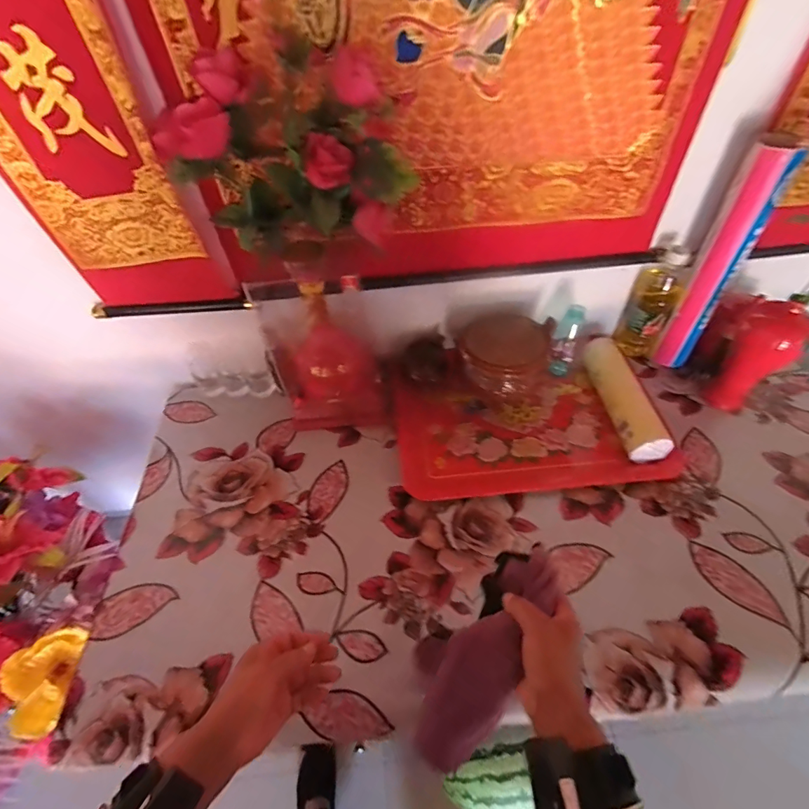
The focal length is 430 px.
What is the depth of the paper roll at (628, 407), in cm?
74.0
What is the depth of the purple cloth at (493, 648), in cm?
42.3
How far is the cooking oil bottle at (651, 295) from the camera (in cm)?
77.1
